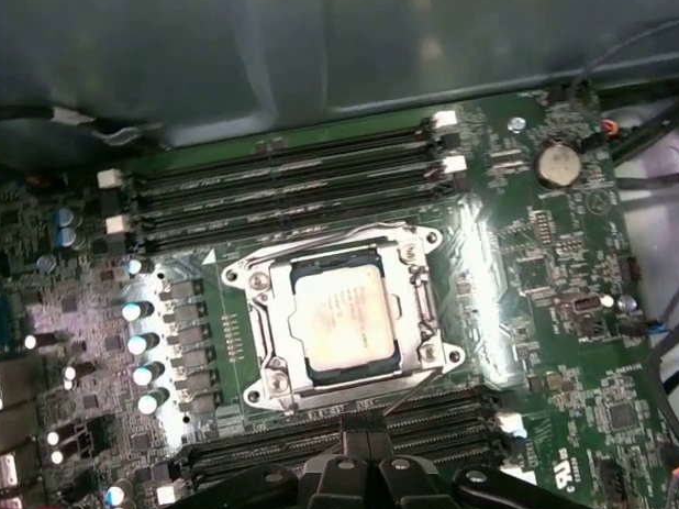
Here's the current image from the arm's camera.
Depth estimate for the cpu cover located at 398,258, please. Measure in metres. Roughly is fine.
0.20 m.

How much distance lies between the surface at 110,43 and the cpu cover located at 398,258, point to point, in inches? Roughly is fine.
5 in.

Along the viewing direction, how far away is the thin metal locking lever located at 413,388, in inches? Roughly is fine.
8 in.

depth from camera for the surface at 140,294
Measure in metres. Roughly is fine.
0.20 m.

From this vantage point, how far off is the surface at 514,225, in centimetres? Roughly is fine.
21 cm.

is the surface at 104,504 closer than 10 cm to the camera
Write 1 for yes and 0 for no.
0

